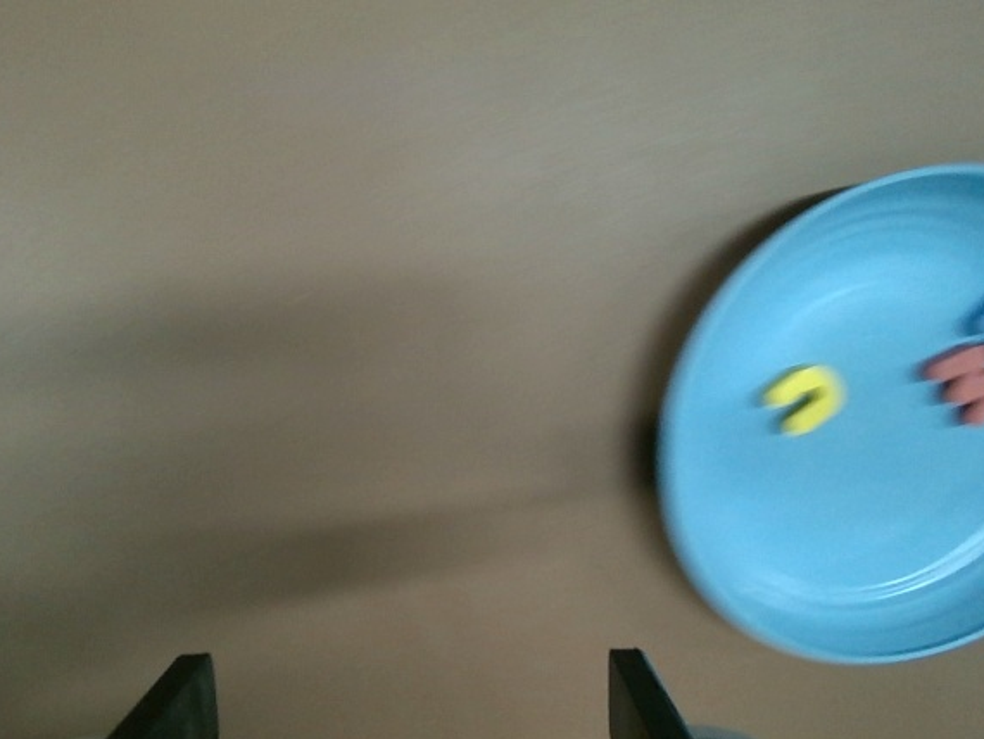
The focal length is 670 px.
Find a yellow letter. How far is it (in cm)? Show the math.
Location: (803, 397)
Edges: (787, 370), (822, 424)
Span in pixels = √((822 − 787)² + (424 − 370)²) = 64 px
Physical span ≈ 2.6 cm
Depth = focal length × physical span / span in pixels = 670 × 2.6 / 64 = 27.2 cm
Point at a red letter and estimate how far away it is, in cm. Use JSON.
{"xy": [967, 378], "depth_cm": 26.5}
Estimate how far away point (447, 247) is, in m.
0.25
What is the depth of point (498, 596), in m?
0.29
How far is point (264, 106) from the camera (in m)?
0.23
